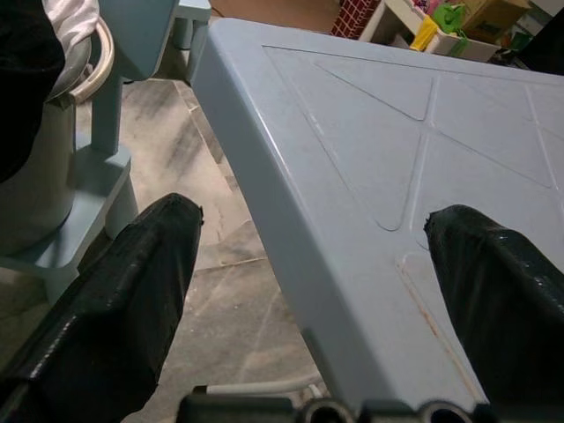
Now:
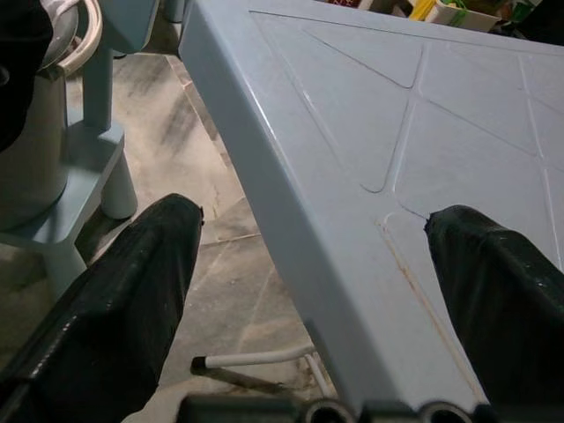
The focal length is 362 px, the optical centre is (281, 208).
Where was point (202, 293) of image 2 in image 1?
[204, 319]
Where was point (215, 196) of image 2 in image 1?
[219, 219]
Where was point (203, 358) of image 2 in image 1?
[204, 387]
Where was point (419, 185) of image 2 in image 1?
hidden
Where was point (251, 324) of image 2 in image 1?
[254, 352]
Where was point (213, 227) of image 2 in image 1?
[217, 251]
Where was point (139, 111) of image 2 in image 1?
[146, 134]
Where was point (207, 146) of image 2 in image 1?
[212, 169]
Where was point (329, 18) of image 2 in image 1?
[340, 51]
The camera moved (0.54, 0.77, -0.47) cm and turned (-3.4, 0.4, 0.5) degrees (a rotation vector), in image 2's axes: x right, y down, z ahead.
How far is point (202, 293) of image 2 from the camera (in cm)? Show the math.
In image 1: (204, 319)
Lens distortion: small
Corrected for the turn = (204, 319) rotated by (3.4, -0.4, -0.5) degrees = (203, 297)
Parallax in y = 297 - 293 = 4 px, too small to triangulate
Depth ~ 86.6 cm
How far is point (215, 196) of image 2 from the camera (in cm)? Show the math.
In image 1: (219, 219)
Lens distortion: small
Corrected for the turn = (219, 219) rotated by (3.4, -0.4, -0.5) degrees = (216, 198)
Parallax in y = 198 - 196 = 2 px, too small to triangulate
Depth ~ 102.7 cm
